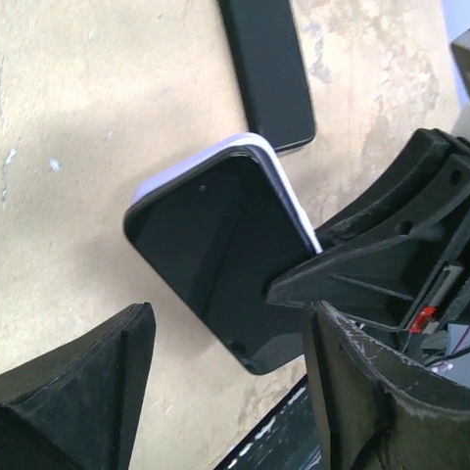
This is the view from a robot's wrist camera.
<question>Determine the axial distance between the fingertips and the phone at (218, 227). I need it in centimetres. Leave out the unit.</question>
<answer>6</answer>
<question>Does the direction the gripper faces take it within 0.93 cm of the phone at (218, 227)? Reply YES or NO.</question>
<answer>NO</answer>
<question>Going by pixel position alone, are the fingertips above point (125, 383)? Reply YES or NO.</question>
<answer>YES</answer>
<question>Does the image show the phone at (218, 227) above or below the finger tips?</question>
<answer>above</answer>
